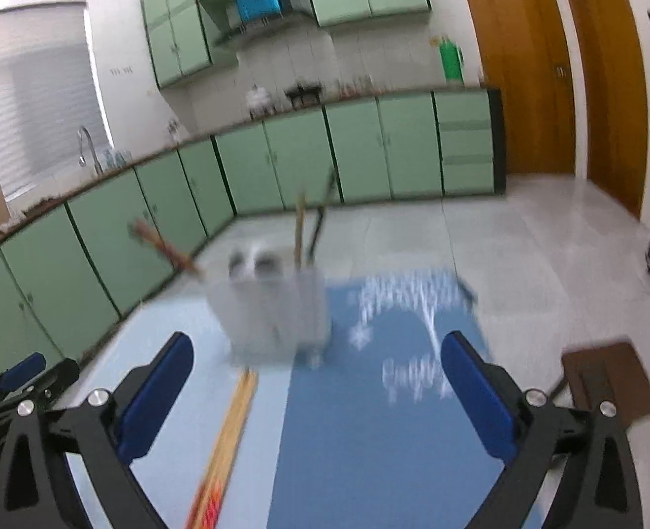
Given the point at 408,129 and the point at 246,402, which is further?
the point at 408,129

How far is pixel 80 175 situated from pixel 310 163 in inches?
67.16

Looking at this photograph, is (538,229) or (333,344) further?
(538,229)

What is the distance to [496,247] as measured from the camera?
1368 mm

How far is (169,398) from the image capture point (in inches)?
3.38

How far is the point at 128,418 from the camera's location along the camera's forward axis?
0.200ft

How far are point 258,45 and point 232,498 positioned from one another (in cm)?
291.5

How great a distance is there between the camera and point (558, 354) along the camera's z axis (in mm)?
758

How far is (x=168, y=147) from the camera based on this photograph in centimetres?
175.6

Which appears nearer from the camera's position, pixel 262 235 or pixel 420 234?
pixel 420 234

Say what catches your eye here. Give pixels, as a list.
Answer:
- brown coaster-like board (613,381)

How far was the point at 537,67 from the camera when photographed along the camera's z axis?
1615 mm

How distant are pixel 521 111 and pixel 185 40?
287.7 cm

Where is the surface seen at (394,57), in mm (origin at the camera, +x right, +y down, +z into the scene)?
(567, -1642, 1952)

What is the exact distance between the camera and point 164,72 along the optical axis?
199.3cm

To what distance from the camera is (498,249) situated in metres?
1.346

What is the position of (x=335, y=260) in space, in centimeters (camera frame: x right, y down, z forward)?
(5.3, -2.1, 158.6)

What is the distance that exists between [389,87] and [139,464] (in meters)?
2.598
